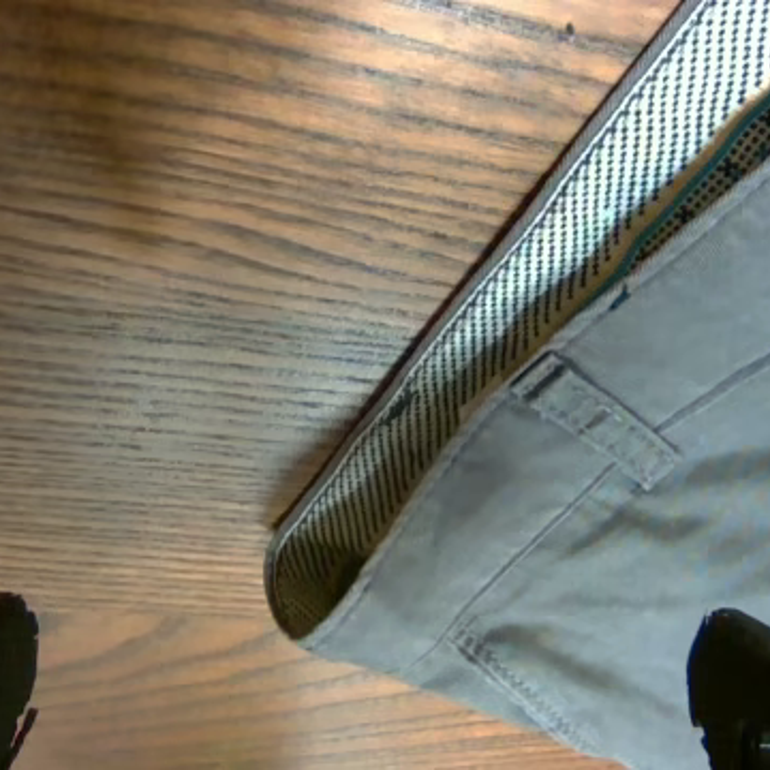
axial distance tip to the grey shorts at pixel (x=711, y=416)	5.4 centimetres
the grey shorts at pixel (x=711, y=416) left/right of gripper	Right
